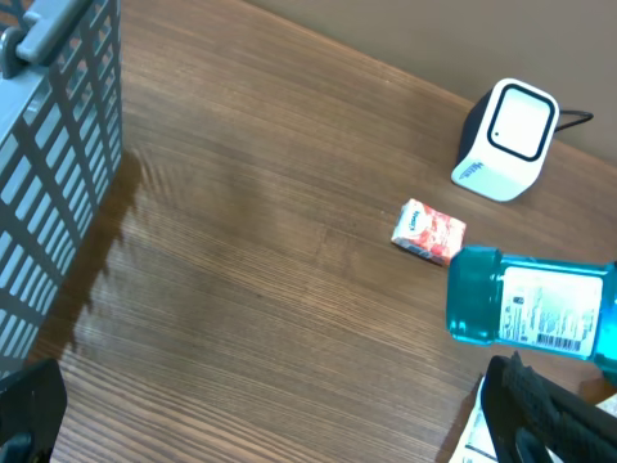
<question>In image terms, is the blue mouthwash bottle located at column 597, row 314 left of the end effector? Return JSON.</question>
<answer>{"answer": false}</answer>
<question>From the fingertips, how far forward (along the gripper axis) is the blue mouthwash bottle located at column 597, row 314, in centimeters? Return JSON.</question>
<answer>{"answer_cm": 15}</answer>
